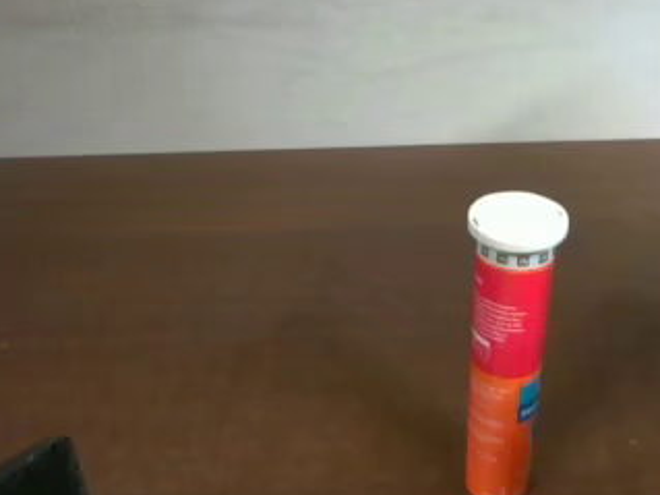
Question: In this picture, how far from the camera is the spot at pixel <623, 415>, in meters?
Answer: Somewhere near 0.32 m.

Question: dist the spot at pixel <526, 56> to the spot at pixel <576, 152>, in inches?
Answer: Just about 4 in.

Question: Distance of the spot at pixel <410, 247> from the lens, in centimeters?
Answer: It's 48 cm away.

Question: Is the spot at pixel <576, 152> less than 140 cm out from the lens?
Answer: Yes

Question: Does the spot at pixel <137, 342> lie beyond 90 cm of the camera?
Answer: No

